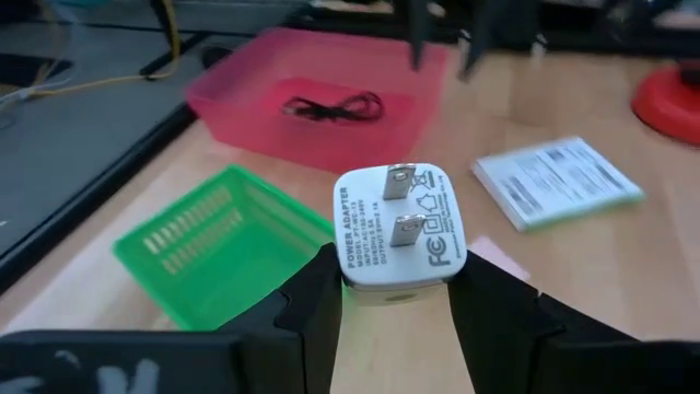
- Checking: how far is the green basket @ (224, 254) from my camera right now?
- 12 inches
- how far away is the point at (144, 256) from the camera in this shot
- 10 inches
- Tell me how much more distant the point at (117, 19) is than the point at (358, 192).
- 126 inches
- The white plug adapter @ (400, 228) is it farther from camera than the point at (4, 304)? Write 1 for yes and 0 for no.
- 0
- What is the distance between the camera and the point at (234, 166)?
- 12 inches
- which is nearer, the point at (102, 188) or the point at (388, 208)
- The point at (388, 208)
